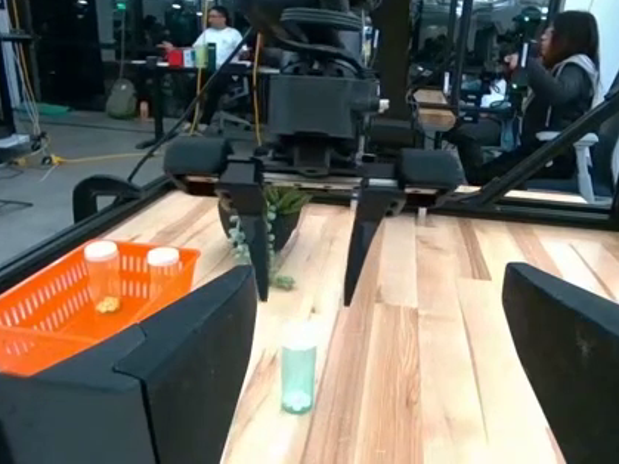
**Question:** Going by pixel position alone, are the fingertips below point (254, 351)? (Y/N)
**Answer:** N

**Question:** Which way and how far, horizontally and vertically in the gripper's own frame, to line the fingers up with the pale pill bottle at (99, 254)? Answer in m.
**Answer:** 0.225 m left, then 0.131 m down

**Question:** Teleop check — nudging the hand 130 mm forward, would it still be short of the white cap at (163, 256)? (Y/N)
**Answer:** Y

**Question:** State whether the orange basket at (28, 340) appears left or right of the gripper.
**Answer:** Left

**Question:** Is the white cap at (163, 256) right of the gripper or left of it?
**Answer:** Left

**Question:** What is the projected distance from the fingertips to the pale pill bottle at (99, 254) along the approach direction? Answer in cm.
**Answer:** 28.2 cm

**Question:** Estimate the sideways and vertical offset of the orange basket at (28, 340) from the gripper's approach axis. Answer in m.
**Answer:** 0.225 m left, then 0.144 m down

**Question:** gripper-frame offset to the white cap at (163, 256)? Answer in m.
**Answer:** 0.168 m left, then 0.132 m down, then 0.281 m forward

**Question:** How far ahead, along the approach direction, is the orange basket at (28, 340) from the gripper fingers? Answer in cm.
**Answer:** 17.5 cm

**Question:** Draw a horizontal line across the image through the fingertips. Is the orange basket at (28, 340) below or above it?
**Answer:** Below

